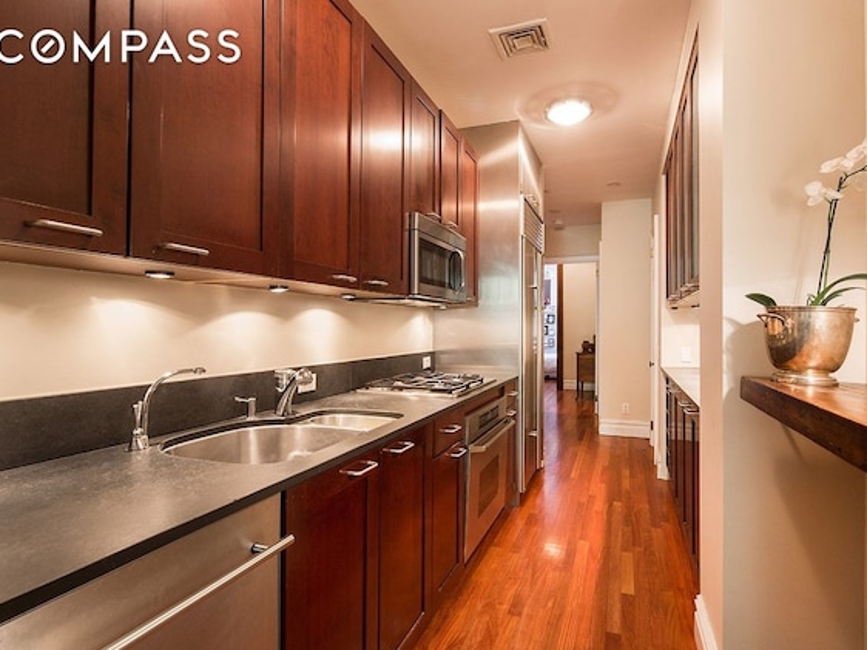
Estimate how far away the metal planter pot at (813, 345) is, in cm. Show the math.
Edges: (758, 318), (857, 318)
Actual size ≈ 27.0 cm
Size in the image = 857 − 758 = 99 px
Focal length ≈ 440 px
Depth = focal length × actual size ÷ size in the image = 440 × 27.0 ÷ 99 = 120.0 cm
